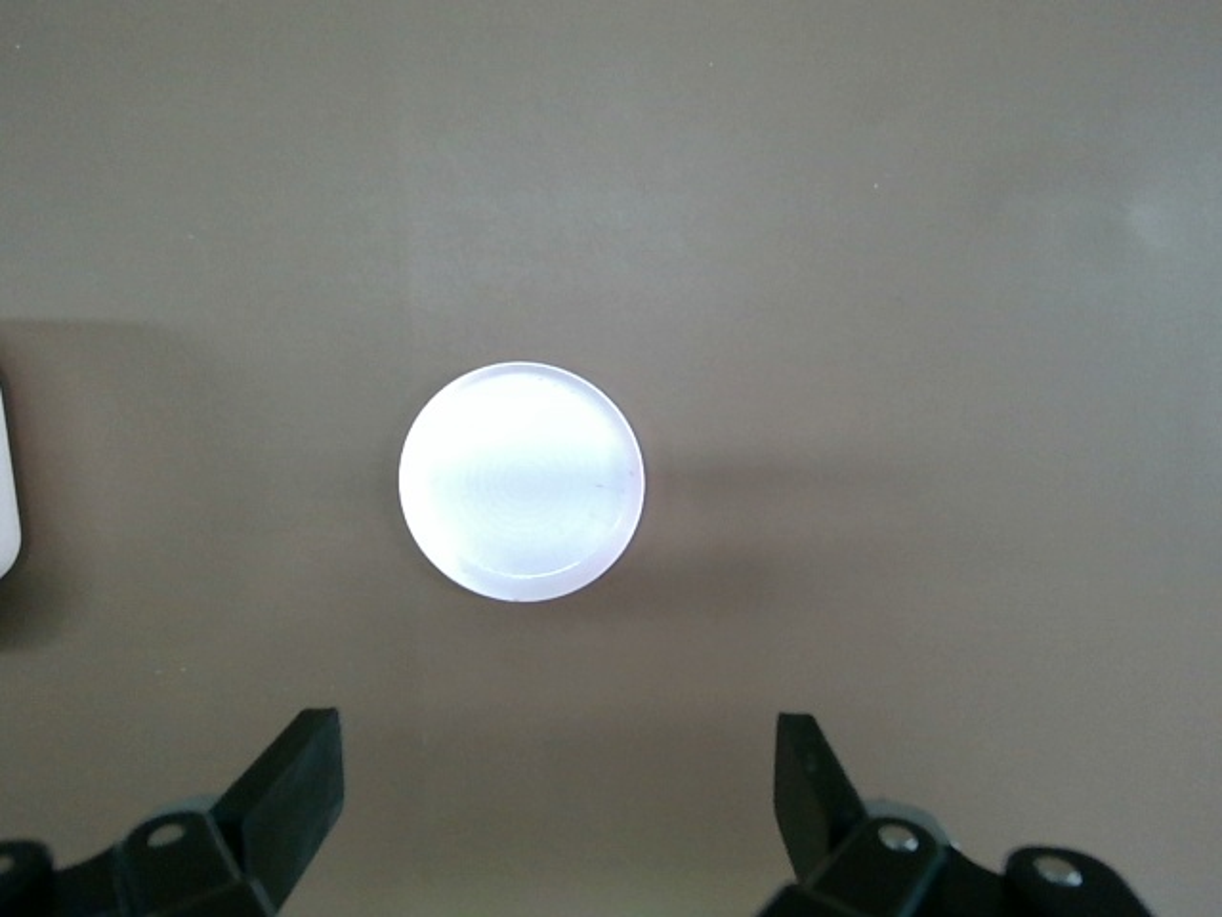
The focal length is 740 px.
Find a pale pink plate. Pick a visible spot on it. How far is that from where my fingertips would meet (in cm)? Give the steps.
Where the fingertips would meet: pixel (566, 730), depth ≈ 16.4 cm
Pale pink plate: pixel (522, 482), depth ≈ 57.5 cm
Forward = object depth - fingertip depth = 57.5 - 16.4 = 41.1 cm
Right of the fingertips ≈ -6.2 cm
Down from the fingertips ≈ -4.4 cm
Distance = sqrt(forward^2 + right^2 + down^2) = sqrt(41.1^2 + (-6.2)^2 + (-4.4)^2) = 41.8 cm
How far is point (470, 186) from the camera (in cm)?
53.9
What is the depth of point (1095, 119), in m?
0.543
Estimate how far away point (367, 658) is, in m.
0.599
